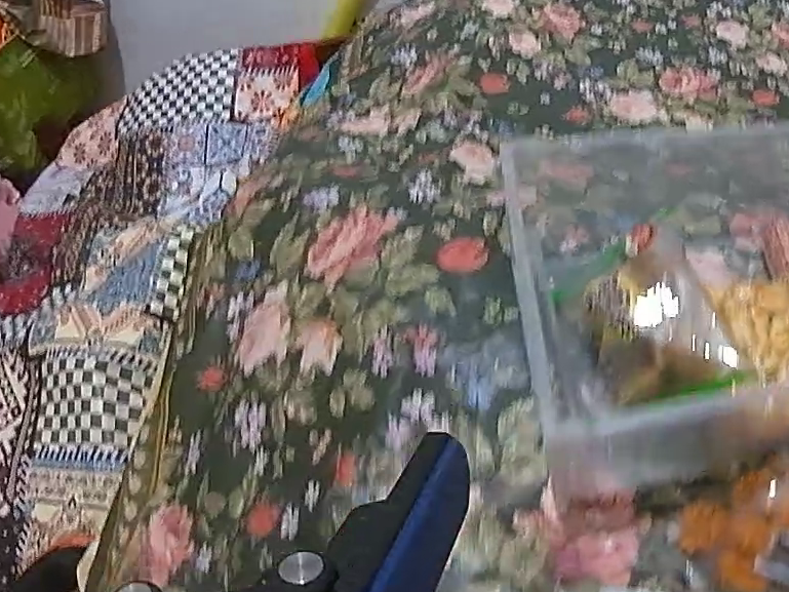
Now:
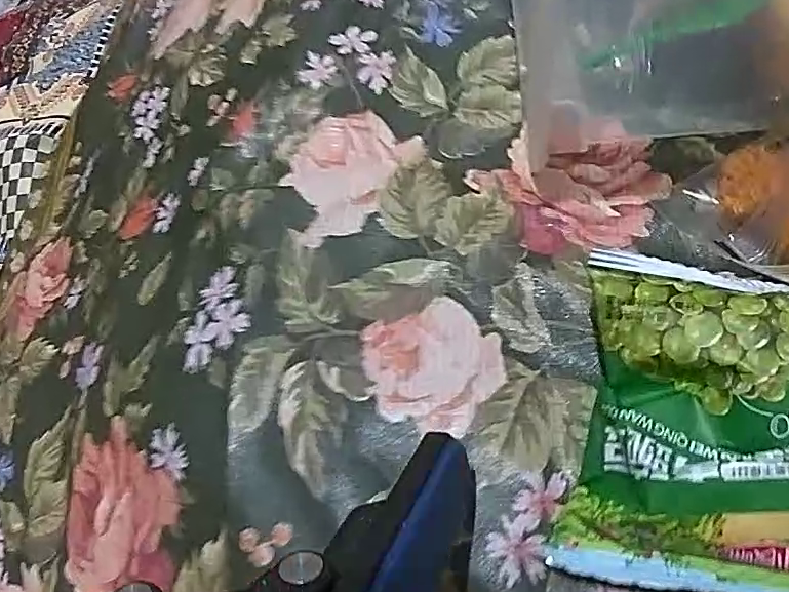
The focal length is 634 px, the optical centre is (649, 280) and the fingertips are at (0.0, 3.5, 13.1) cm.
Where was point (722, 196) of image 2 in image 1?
[682, 538]
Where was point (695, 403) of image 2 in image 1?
out of view
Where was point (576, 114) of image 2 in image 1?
[584, 471]
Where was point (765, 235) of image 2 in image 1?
[707, 569]
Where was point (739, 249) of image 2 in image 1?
[691, 577]
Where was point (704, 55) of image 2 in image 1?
[672, 438]
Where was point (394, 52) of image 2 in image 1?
[450, 416]
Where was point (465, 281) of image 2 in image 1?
out of view
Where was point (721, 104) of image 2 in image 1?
[683, 467]
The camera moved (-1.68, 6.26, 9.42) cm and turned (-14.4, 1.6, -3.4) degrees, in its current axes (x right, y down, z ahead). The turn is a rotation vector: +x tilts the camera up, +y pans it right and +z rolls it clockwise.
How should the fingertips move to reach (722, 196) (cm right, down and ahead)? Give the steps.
Match in image 1: (682, 538)
Lens distortion: too large to triangulate
Depth by eye ~ 16.7 cm
Right of the camera = (x - centre x) * depth / focal length = (722 - 649) * 16.7 / 634 = 1.9 cm
Down from the camera = (y - centre y) * depth / focal length = (196 - 280) * 16.7 / 634 = -2.2 cm
Offset = (right, down, depth) - fingertips = (1.9, -2.2, 16.7) - (0.0, 3.5, 13.1) = (1.9, -5.7, 3.6) cm
Between the fingers? no
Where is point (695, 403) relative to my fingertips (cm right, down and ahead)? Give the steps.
Match in image 1: out of view, so can't triangulate
Depth by eye ~ 12.5 cm
Right of the camera = (x - centre x) * depth / focal length = (695 - 649) * 12.5 / 634 = 0.9 cm
Down from the camera = (y - centre y) * depth / focal length = (403 - 280) * 12.5 / 634 = 2.4 cm
Offset = (right, down, depth) - fingertips = (0.9, 2.4, 12.5) - (0.0, 3.5, 13.1) = (0.9, -1.1, -0.6) cm
Between the fingers? maybe
